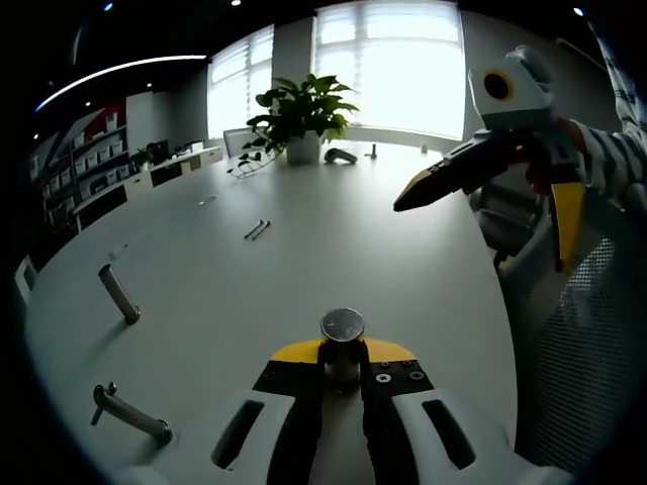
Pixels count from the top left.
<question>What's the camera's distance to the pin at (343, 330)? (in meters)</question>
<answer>0.089 metres</answer>
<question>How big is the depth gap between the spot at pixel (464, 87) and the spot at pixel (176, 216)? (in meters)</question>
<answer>1.061 metres</answer>
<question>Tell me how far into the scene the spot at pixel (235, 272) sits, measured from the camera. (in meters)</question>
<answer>0.221 metres</answer>
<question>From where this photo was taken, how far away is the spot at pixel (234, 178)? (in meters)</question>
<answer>0.606 metres</answer>
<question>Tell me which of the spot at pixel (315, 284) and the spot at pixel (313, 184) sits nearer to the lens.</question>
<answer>The spot at pixel (315, 284)</answer>
